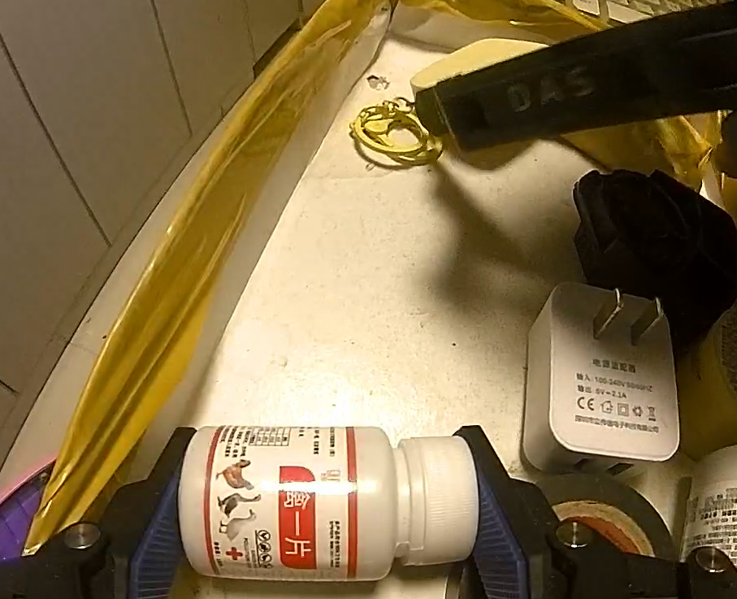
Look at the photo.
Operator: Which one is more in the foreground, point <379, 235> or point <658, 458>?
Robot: point <658, 458>
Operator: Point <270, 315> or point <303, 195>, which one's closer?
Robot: point <270, 315>
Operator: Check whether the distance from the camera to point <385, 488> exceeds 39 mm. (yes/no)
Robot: Yes
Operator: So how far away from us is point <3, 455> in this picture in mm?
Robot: 766
